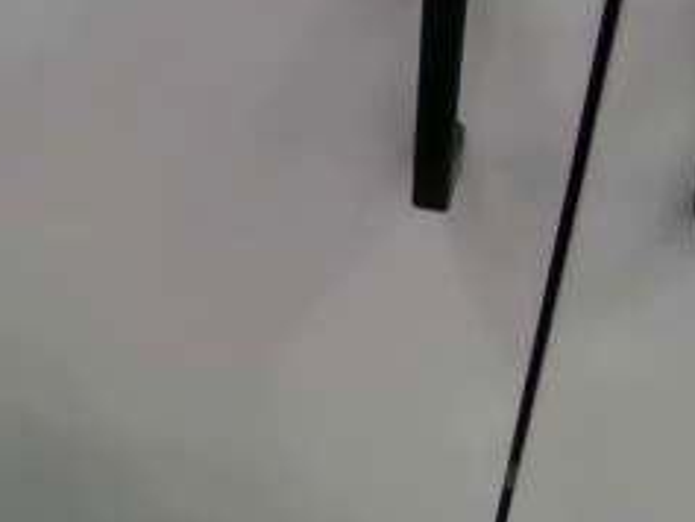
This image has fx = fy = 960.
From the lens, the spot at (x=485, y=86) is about 276 mm away.
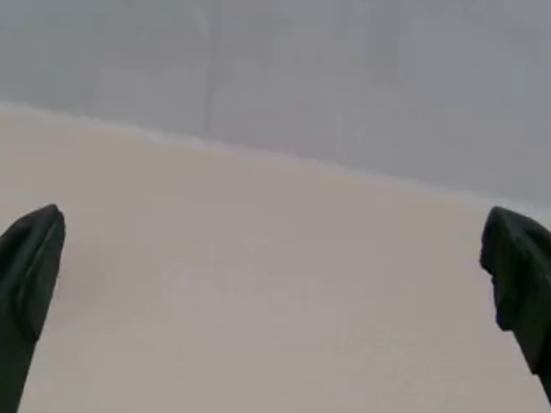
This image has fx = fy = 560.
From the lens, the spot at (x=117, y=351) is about 414 mm away.
